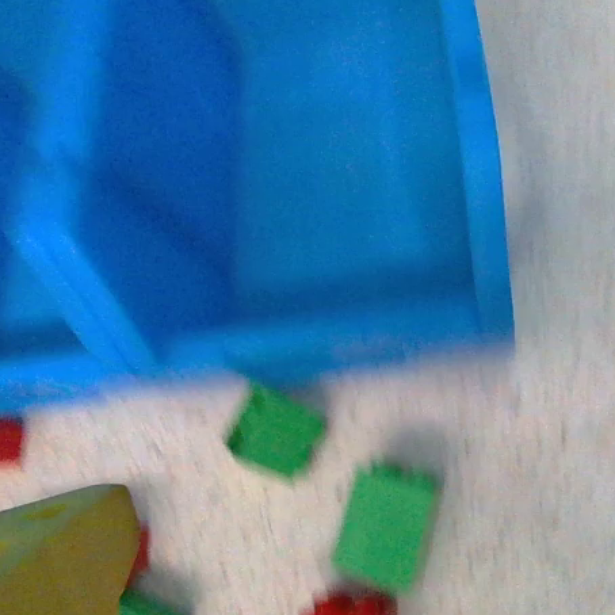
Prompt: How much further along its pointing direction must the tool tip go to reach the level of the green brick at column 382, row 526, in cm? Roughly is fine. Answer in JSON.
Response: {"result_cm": 7}

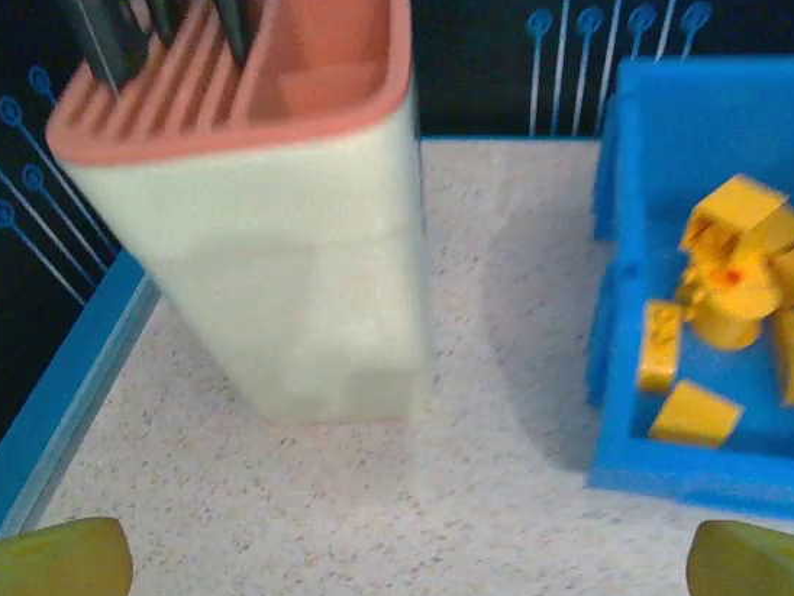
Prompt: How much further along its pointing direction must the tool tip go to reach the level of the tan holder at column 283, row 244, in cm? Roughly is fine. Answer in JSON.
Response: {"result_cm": 14}

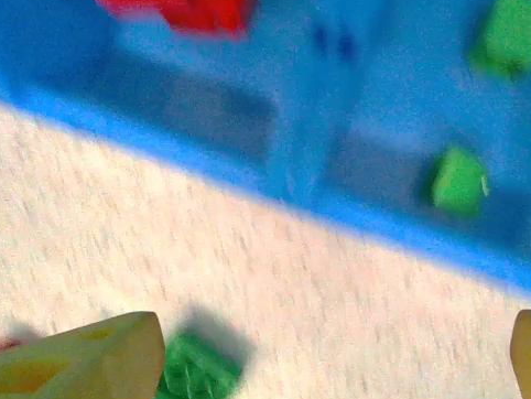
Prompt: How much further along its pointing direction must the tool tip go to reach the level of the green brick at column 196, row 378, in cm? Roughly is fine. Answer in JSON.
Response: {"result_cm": 9}

